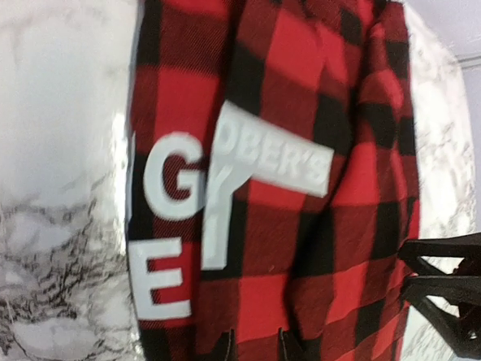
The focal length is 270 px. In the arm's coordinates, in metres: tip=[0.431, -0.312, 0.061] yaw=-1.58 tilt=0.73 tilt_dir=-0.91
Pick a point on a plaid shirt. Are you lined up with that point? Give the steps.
Plaid shirt: pixel (315, 69)
Where the gripper would land, going straight down: (218, 315)
Gap right in the picture ≈ 0.063 m
Gap up in the picture ≈ 0.131 m
Picture right, in the arm's axes = (cos(yaw), sin(yaw)) = (cos(-1.58), sin(-1.58)) = (-0.009, -1.000)
Picture up, in the arm's axes = (-sin(yaw), cos(yaw)) = (1.000, -0.009)
Move = gap right × picture right + gap up × picture up = 0.063 × (-0.009, -1.000) + 0.131 × (1.000, -0.009) = (0.130, -0.064) m
Goal = tip + move = (0.431, -0.312) + (0.130, -0.064) = (0.561, -0.376) m
Distance to move = √(0.130² + (-0.064)²) = 0.145 m
Lined up (within 0.02 m)? 0.145 ≥ 0.02, so no
